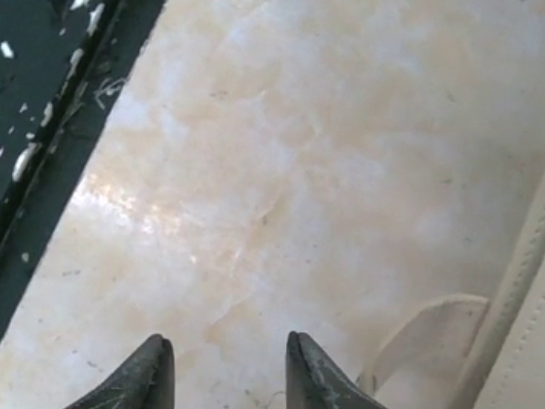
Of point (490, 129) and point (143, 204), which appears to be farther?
point (490, 129)

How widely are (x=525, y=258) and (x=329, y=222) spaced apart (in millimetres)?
91

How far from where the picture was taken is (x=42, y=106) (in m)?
0.228

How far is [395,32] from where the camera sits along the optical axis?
25.0 cm

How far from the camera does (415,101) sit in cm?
24.7

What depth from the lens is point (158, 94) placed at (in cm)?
23.5

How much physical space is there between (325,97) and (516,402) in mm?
127

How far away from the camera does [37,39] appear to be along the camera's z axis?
231mm

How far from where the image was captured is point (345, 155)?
240mm

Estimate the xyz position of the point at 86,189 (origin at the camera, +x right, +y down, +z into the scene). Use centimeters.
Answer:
(-6.4, -0.5, 22.7)

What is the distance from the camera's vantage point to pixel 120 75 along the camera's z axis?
0.235 meters

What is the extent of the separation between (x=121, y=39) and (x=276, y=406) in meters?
0.139

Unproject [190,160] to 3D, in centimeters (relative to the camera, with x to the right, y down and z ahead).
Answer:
(-2.9, -1.5, 23.3)

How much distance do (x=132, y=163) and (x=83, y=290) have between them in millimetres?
47

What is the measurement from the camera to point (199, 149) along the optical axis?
234mm

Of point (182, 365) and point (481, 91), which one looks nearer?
point (182, 365)

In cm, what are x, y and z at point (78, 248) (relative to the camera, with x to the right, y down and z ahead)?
(-6.6, 1.5, 22.3)

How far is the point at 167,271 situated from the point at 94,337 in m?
0.033

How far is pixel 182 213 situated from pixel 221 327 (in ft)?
0.136

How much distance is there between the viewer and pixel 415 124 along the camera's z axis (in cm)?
24.5
